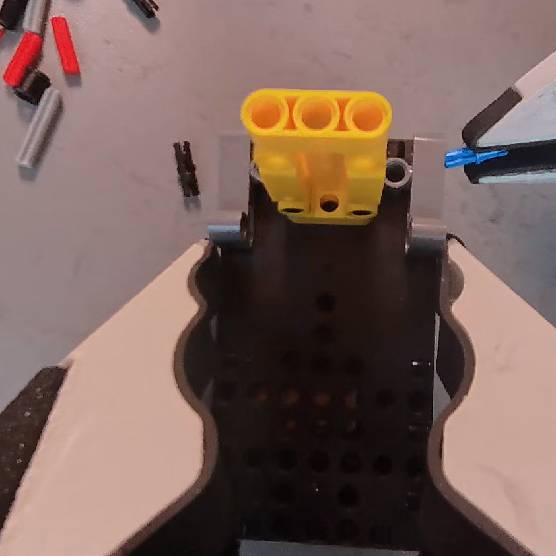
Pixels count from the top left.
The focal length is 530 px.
Distance of the point at [49, 496] from the lens?
1) 0.104 m 2) 0.150 m 3) 0.072 m 4) 0.216 m
3
distance camera the point at [431, 39]
1) 0.339 m 2) 1.015 m 3) 0.587 m 4) 0.196 m
4
Tell me the depth offset from the point at [246, 370] to the point at [58, 154].
1) 0.039 m 2) 0.059 m 3) 0.026 m
3
How far into the scene is the point at [1, 158], counting from the camera?
1) 0.160 m 2) 0.730 m 3) 0.342 m 4) 1.559 m
1
The point at [544, 456] is how far from the camera?
1) 0.033 m 2) 0.007 m 3) 0.071 m 4) 0.015 m
3
I need the actual distance from the point at [1, 158] to the point at [58, 154], not the on-screen one.
0.014 m
Give the depth of the point at [208, 449] relative to the camera.
1) 0.160 m 2) 0.077 m 3) 0.332 m 4) 0.691 m
2
The point at [544, 456] to the point at [246, 370], how far?
1) 0.081 m 2) 0.126 m
1
